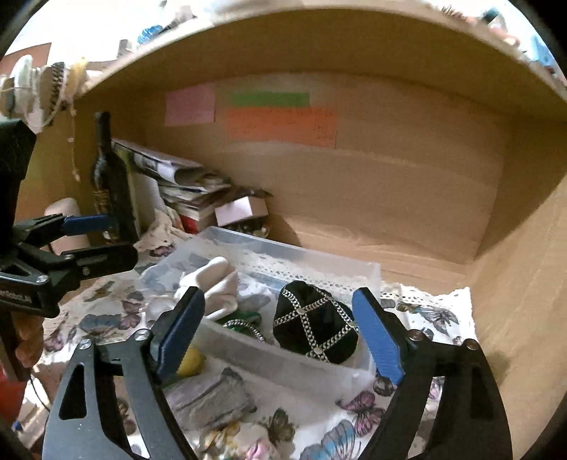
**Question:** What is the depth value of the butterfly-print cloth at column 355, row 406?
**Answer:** Depth: 6 in.

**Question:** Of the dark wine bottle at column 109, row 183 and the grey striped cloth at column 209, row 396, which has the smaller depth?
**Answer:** It looks like the grey striped cloth is nearer.

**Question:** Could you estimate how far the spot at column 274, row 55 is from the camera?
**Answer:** About 8 in from the camera.

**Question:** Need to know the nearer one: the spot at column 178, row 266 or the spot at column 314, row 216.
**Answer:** It looks like the spot at column 178, row 266 is nearer.

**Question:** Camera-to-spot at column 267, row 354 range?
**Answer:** The spot at column 267, row 354 sits about 6 in away.

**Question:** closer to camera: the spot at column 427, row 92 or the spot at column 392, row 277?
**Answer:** The spot at column 427, row 92, by the look of it.

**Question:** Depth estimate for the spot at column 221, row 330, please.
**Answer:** 7 in or so.

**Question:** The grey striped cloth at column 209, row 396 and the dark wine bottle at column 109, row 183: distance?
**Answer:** Around 13 in, point to point.

